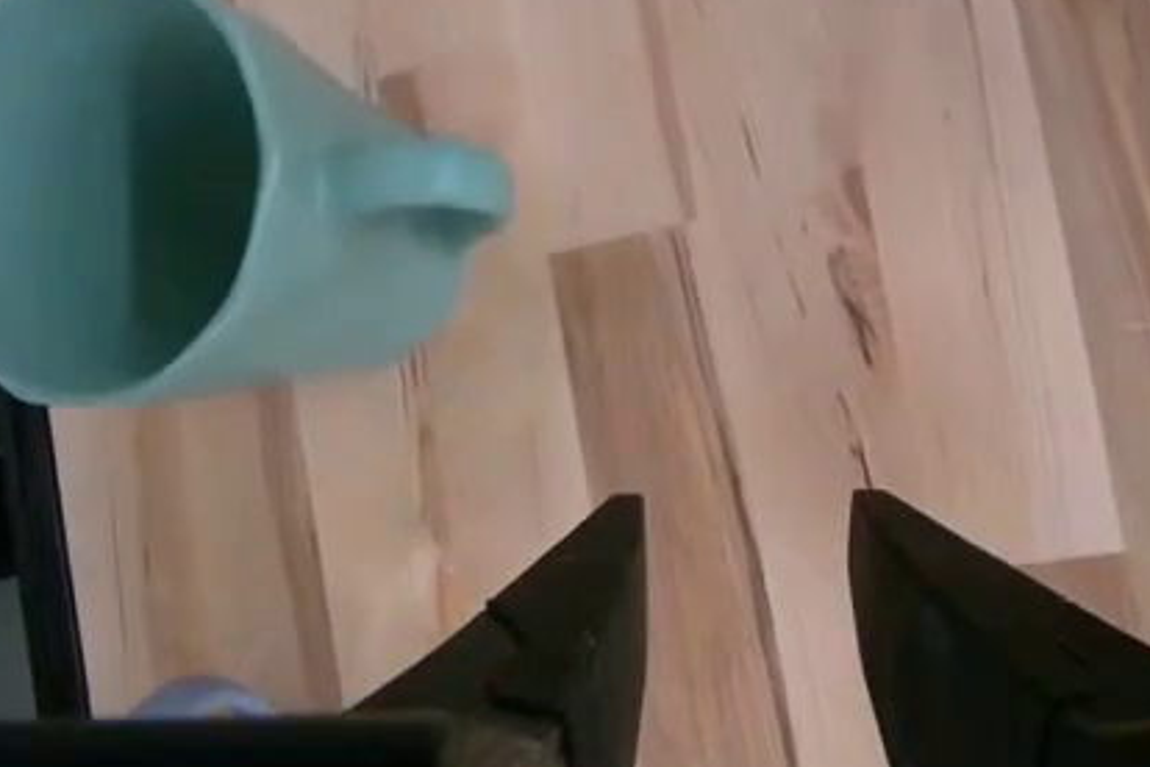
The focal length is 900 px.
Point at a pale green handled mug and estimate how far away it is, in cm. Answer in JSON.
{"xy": [193, 232], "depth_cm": 24.3}
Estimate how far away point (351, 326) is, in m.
0.209
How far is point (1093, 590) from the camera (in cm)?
21.7
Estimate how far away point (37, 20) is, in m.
0.183
